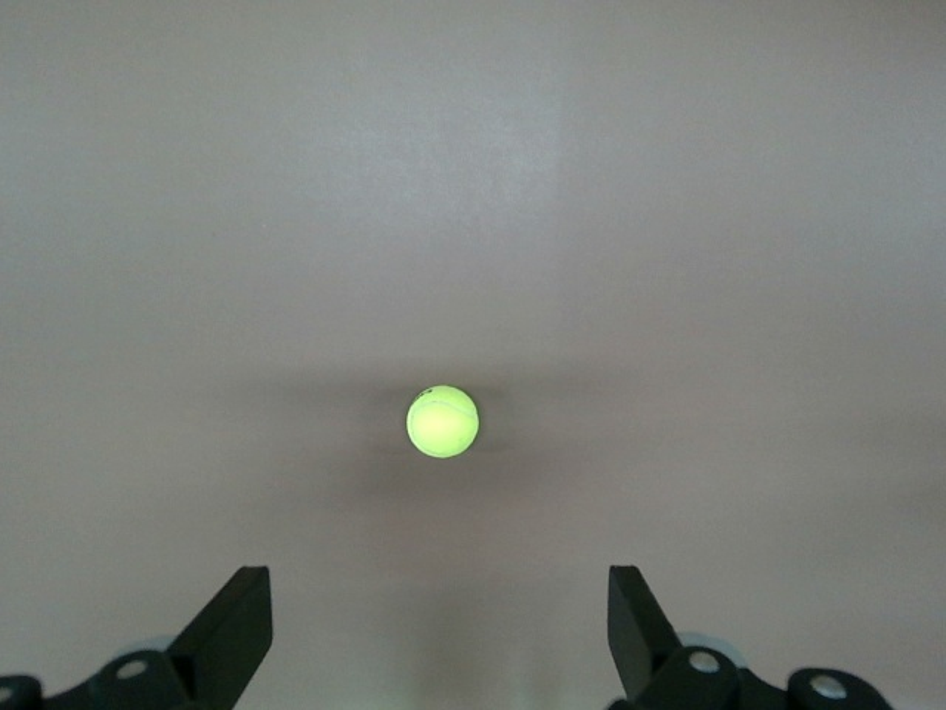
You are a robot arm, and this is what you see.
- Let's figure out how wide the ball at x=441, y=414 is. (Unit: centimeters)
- ~6.4 centimeters
